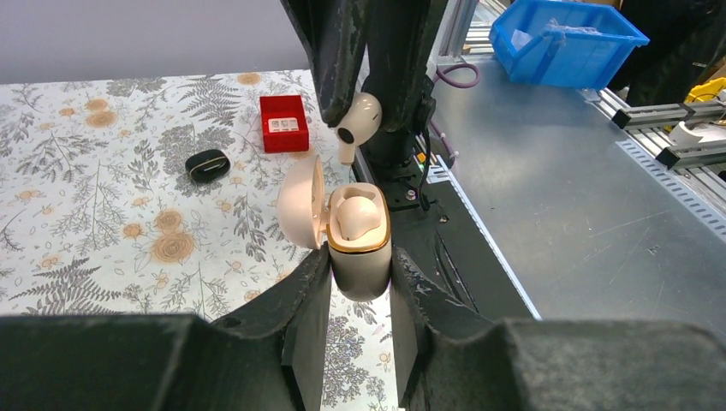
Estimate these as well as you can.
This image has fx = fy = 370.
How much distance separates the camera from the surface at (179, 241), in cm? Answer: 42.1
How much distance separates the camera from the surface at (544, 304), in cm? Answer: 41.4
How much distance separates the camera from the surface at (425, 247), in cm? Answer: 45.0
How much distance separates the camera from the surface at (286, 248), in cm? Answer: 43.1
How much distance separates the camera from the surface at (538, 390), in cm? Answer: 3.0
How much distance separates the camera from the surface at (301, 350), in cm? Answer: 7.1
